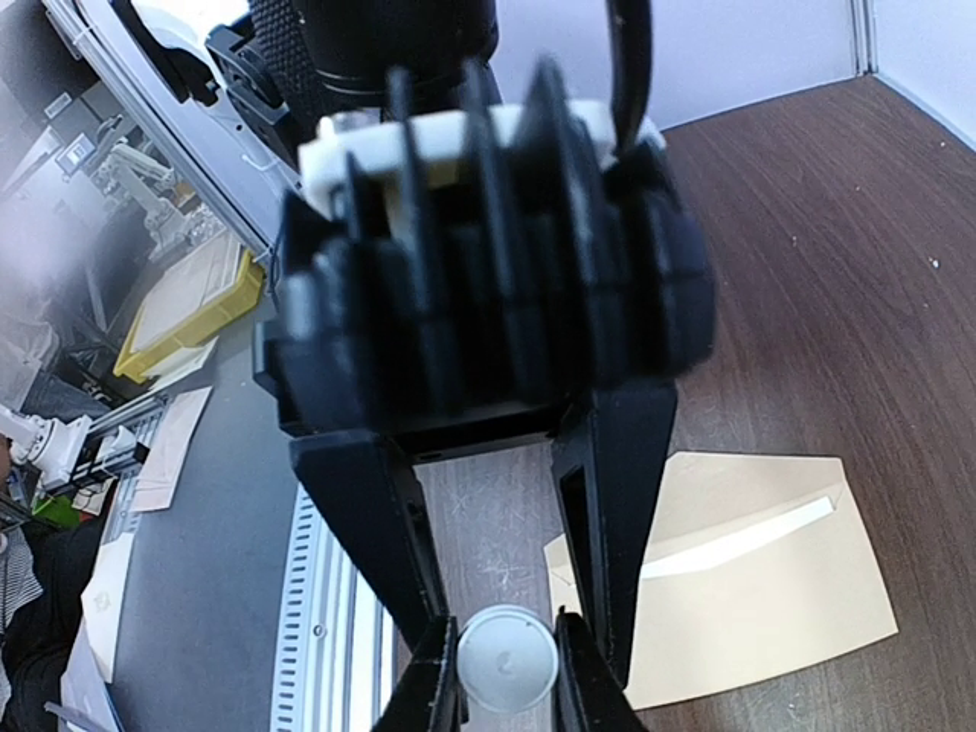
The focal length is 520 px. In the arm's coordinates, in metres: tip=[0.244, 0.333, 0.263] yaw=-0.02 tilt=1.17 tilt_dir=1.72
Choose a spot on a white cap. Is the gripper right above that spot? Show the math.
White cap: at (507, 648)
Going straight down, the gripper lands at: (503, 639)
Offset right in the picture ~ 0.002 m
Offset up in the picture ~ -0.003 m
Picture right, in the arm's axes = (cos(yaw), sin(yaw)) = (cos(-0.02), sin(-0.02)) = (1.000, -0.020)
Picture up, in the arm's axes = (-sin(yaw), cos(yaw)) = (0.020, 1.000)
Move = offset right * picture right + offset up * picture up = 0.002 * (1.000, -0.020) + (-0.003) * (0.020, 1.000) = (0.002, -0.003) m
Target = tip + move = (0.244, 0.333) + (0.002, -0.003) = (0.246, 0.330) m
Length of the move = sqrt(0.002**2 + (-0.003)**2) = 0.004 m
Lined up (within 0.02 m)? 0.004 < 0.02, so yes
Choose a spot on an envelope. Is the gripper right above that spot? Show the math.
Envelope: at (764, 586)
Going straight down, the gripper lands at: (503, 639)
Offset right in the picture ~ 0.078 m
Offset up in the picture ~ 0.057 m
Picture right, in the arm's axes = (cos(yaw), sin(yaw)) = (cos(-0.02), sin(-0.02)) = (1.000, -0.020)
Picture up, in the arm's axes = (-sin(yaw), cos(yaw)) = (0.020, 1.000)
Move = offset right * picture right + offset up * picture up = 0.078 * (1.000, -0.020) + 0.057 * (0.020, 1.000) = (0.079, 0.055) m
Target = tip + move = (0.244, 0.333) + (0.079, 0.055) = (0.323, 0.388) m
Length of the move = sqrt(0.079**2 + 0.055**2) = 0.096 m
Lined up (within 0.02 m)? 0.096 >= 0.02, so no
